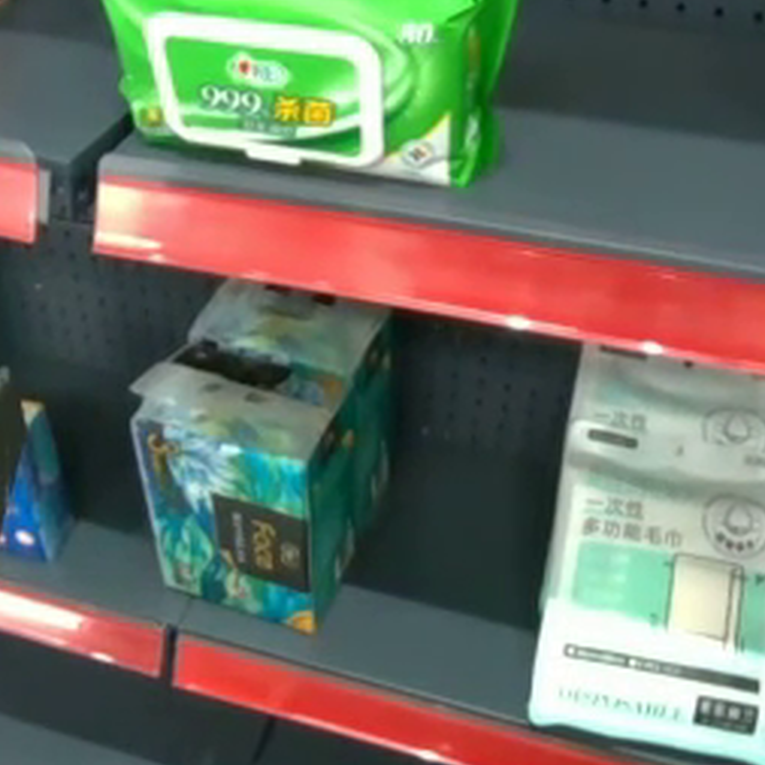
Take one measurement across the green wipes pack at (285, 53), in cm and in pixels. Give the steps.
Physical size ≈ 18.6 cm
Opposite edges: (116, 48), (502, 61)
Size in pixels = √((502 - 116)² + (61 - 48)²) = 386 px
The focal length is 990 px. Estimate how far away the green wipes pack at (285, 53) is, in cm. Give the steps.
Depth = focal length · physical size / size in pixels = 990 · 18.6 / 386 = 47.7 cm
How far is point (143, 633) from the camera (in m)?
0.763
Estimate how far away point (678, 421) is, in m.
0.776
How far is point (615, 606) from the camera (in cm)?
71.2
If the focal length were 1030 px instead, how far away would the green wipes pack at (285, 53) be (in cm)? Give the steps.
Depth = focal length · physical size / size in pixels = 1030 · 18.6 / 386 = 49.6 cm
